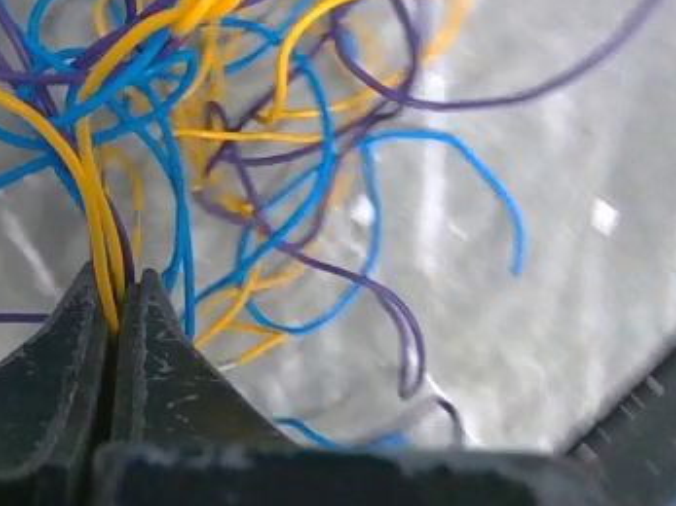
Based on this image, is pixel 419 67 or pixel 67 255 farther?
pixel 419 67

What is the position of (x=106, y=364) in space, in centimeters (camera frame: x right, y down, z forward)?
(-2.7, 1.3, 9.7)

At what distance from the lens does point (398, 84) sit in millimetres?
234

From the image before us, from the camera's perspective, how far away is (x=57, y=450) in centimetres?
6.9

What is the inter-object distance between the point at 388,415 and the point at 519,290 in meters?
0.061

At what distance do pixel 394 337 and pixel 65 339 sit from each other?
166 millimetres

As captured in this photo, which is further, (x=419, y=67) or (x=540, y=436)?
(x=540, y=436)

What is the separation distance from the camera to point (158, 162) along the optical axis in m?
0.191

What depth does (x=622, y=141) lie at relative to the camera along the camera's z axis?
0.994ft

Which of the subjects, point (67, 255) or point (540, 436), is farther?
point (540, 436)

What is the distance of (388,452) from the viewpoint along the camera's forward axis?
3.6 centimetres

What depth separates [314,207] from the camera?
0.741ft

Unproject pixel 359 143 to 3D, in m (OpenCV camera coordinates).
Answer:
(0.005, -0.030, 0.231)

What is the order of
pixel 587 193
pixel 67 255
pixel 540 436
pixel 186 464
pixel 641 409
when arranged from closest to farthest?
pixel 186 464 < pixel 67 255 < pixel 587 193 < pixel 540 436 < pixel 641 409

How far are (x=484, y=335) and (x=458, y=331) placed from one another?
1.2 centimetres

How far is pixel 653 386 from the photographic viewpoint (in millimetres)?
356

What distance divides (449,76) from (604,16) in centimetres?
6.7

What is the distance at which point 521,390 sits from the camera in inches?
12.00

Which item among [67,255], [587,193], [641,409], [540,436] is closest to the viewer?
[67,255]

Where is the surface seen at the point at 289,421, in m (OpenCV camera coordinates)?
(-0.015, 0.047, 0.242)

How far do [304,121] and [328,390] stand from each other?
0.079 meters

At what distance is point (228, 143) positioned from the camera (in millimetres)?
203
